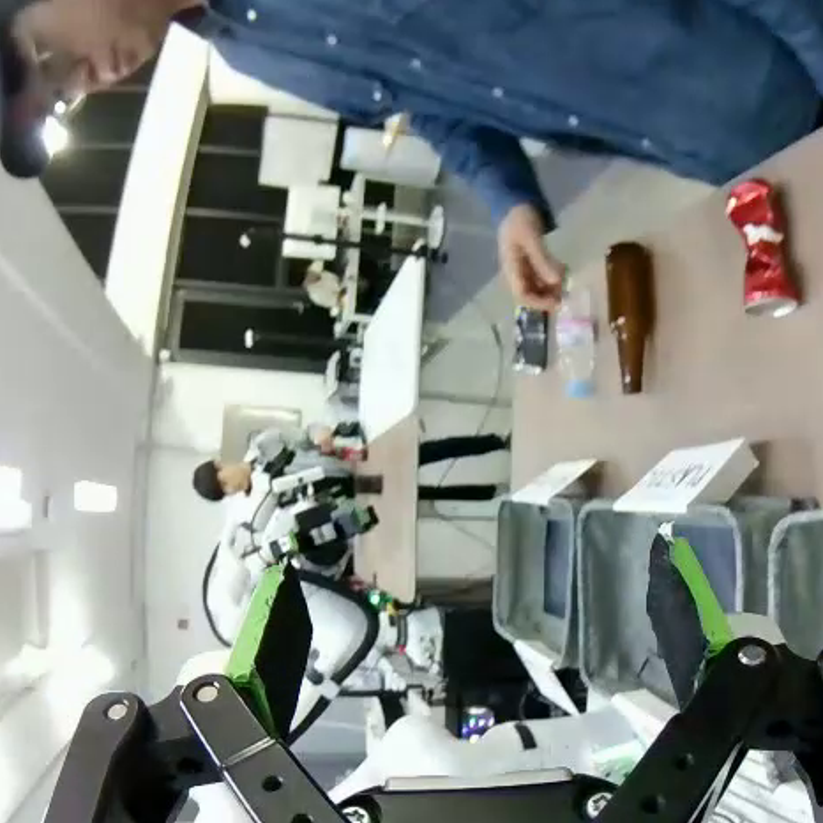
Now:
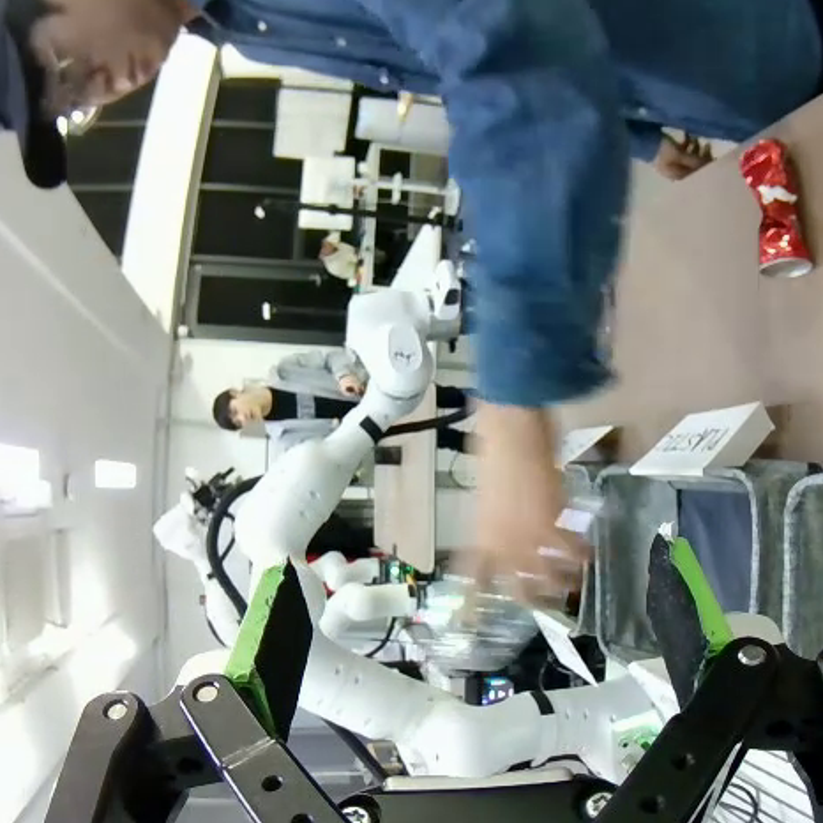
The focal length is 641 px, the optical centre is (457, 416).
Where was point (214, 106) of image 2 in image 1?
[201, 132]
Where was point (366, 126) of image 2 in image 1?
[351, 156]
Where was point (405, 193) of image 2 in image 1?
[389, 224]
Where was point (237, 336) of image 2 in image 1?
[219, 362]
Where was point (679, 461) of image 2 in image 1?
[662, 497]
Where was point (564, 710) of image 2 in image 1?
[545, 743]
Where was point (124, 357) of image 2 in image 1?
[106, 380]
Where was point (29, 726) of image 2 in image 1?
[5, 747]
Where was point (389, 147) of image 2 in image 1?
[374, 178]
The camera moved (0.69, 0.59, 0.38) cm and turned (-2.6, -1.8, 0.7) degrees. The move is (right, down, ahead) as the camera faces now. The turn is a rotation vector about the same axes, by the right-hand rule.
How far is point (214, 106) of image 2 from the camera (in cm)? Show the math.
Match in image 1: (201, 132)
Lens distortion: too large to triangulate
Depth ≈ 510.8 cm
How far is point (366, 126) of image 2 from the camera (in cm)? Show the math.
Match in image 1: (351, 156)
Lens distortion: too large to triangulate
Depth ≈ 466.2 cm
